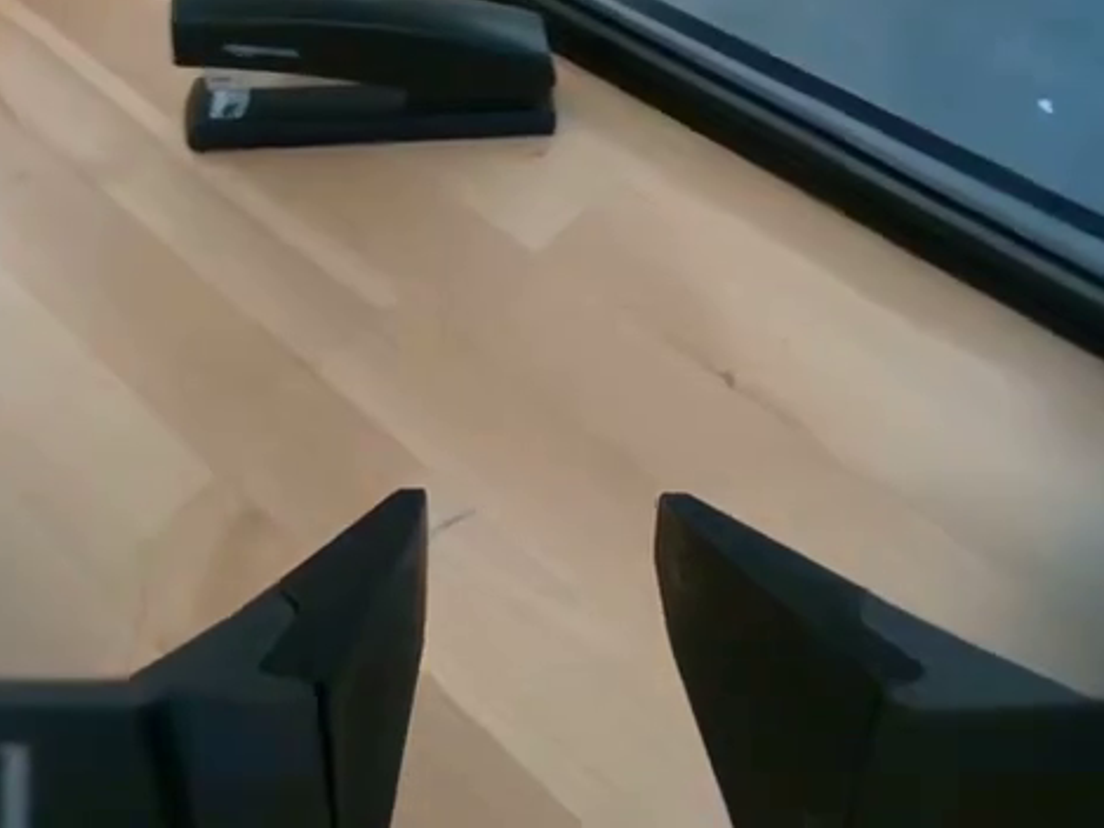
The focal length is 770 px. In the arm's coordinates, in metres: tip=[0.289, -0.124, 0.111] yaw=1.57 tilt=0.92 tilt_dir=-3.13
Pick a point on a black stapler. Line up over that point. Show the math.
Black stapler: at (429, 59)
Spot straight below the gripper: (508, 700)
Error right in the image ~ -0.027 m
Error up in the image ~ 0.227 m
Image right, in the arm's axes = (cos(yaw), sin(yaw)) = (cos(1.57), sin(1.57)) = (0.001, 1.000)
Image up, in the arm's axes = (-sin(yaw), cos(yaw)) = (-1.000, 0.001)
Move = error right * image right + error up * image up = -0.027 * (0.001, 1.000) + 0.227 * (-1.000, 0.001) = (-0.227, -0.027) m
Target = tip + move = (0.289, -0.124) + (-0.227, -0.027) = (0.062, -0.151) m
Distance to move = sqrt((-0.227)**2 + (-0.027)**2) = 0.229 m
Lined up before the move (within 0.02 m)? 0.229 >= 0.02, so no
